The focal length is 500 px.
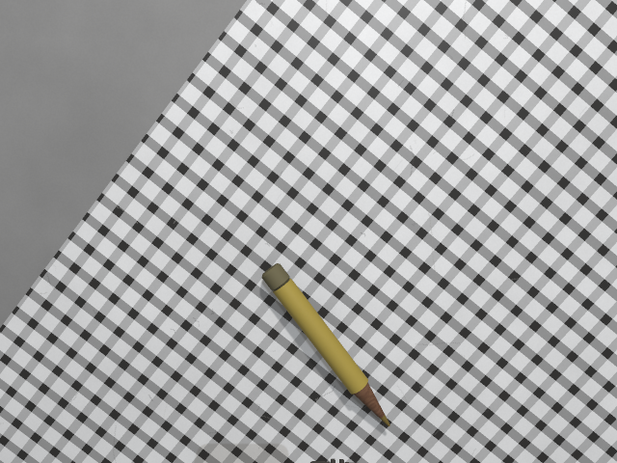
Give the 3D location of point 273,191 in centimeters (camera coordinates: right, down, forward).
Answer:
(-1.6, -1.9, 23.2)

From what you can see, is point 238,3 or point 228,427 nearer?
point 238,3

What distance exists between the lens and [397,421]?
0.24m

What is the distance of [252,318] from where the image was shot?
9.43 inches

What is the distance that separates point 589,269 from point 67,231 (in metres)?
0.24

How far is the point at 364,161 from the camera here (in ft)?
0.75

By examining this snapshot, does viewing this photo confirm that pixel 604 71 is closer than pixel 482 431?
Yes

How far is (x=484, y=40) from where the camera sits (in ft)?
0.73

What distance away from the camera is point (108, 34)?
8.94 inches

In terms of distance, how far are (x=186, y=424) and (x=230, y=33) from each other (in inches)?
7.34

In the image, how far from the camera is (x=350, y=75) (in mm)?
226

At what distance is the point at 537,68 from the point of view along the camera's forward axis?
0.22 metres

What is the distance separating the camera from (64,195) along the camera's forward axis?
236mm

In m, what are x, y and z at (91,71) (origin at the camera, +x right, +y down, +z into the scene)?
(-0.099, -0.073, 0.229)

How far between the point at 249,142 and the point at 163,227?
0.06 meters
